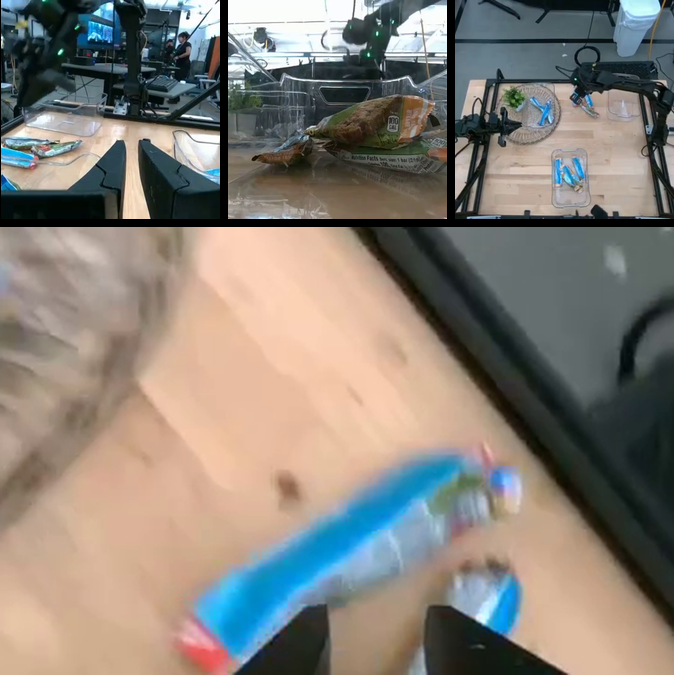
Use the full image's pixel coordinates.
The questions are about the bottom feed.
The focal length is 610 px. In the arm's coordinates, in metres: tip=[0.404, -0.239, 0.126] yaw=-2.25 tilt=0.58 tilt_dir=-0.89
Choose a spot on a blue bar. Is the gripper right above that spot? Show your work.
Blue bar: at (346, 568)
Spot straight below the gripper: (305, 637)
Gap right in the image ≈ 0.012 m
Gap up in the image ≈ 0.024 m
Image right, in the arm's axes = (cos(yaw), sin(yaw)) = (cos(-2.25), sin(-2.25)) = (-0.628, -0.778)
Image up, in the arm's axes = (-sin(yaw), cos(yaw)) = (0.778, -0.628)
Move = gap right × image right + gap up × image up = 0.012 × (-0.628, -0.778) + 0.024 × (0.778, -0.628) = (0.011, -0.024) m
Target = tip + move = (0.404, -0.239) + (0.011, -0.024) = (0.415, -0.263) m
Length of the move = √(0.011² + (-0.024)²) = 0.026 m
Lined up (within 0.02 m)? 0.026 ≥ 0.02, so no
